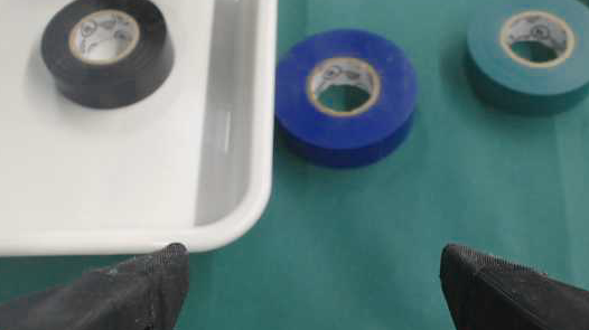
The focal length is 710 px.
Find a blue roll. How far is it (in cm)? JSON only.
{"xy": [330, 137], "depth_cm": 34.4}
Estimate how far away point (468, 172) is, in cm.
35.1
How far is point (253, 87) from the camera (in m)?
0.329
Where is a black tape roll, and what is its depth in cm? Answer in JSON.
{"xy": [106, 47], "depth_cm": 39.3}
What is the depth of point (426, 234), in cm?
33.7
